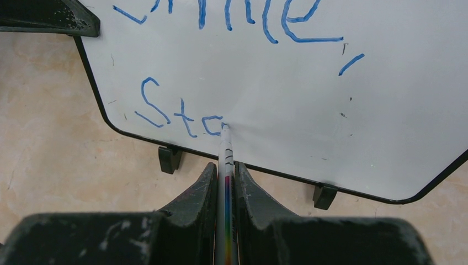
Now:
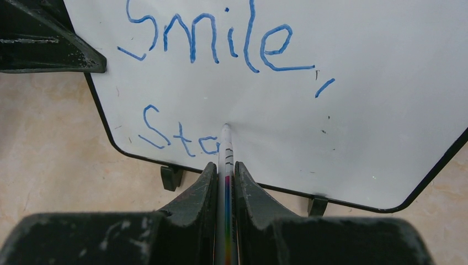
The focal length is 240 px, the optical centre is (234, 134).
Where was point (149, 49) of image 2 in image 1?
[150, 11]
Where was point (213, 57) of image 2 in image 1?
[225, 22]
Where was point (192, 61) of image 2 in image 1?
[201, 26]
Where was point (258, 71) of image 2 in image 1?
[277, 42]
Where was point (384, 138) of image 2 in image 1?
[409, 125]
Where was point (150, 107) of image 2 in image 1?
[150, 80]
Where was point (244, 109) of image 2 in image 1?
[256, 85]
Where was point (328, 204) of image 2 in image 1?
[337, 193]
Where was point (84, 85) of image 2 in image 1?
[74, 56]
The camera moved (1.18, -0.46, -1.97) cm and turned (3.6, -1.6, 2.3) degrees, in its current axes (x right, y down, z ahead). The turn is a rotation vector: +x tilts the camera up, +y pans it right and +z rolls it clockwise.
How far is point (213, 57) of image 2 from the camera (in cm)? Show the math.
Match in image 1: (225, 22)
Lens distortion: small
Corrected for the turn = (225, 22) rotated by (-3.6, 1.6, -2.3) degrees = (228, 40)
Parallax in y = 40 − 57 = -17 px
Pixels from centre = 40 − 134 = -94 px
Depth = (focal length × move down − pixels from centre × move ahead) ÷ parallax = (240 × (-0.46) − (-94) × (-1.97)) ÷ (-17) = (-110.4 − 185.18) ÷ (-17) = -295.58 ÷ (-17) = 17.4 cm
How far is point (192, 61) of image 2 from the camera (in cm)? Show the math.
Match in image 1: (201, 26)
Lens distortion: small
Corrected for the turn = (201, 26) rotated by (-3.6, 1.6, -2.3) degrees = (205, 45)
Parallax in y = 45 − 61 = -16 px
Pixels from centre = 45 − 134 = -89 px
Depth = (focal length × move down − pixels from centre × move ahead) ÷ parallax = (240 × (-0.46) − (-89) × (-1.97)) ÷ (-16) = (-110.4 − 175.33) ÷ (-16) = -285.73 ÷ (-16) = 17.9 cm
